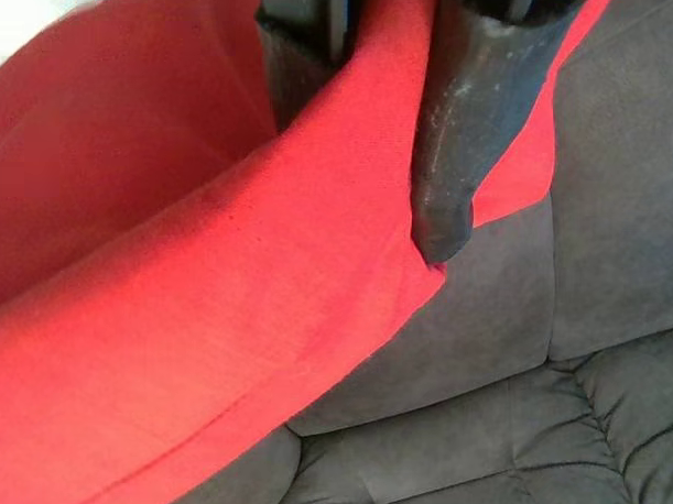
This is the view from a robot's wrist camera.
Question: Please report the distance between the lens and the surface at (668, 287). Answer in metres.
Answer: 0.565 m

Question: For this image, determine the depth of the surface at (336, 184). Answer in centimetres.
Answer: 5.8 cm

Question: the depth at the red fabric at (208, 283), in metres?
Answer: 0.059 m

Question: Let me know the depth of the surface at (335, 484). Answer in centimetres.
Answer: 74.0 cm

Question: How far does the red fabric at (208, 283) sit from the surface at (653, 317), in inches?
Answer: 29.2 in

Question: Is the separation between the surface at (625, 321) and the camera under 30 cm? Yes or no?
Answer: No

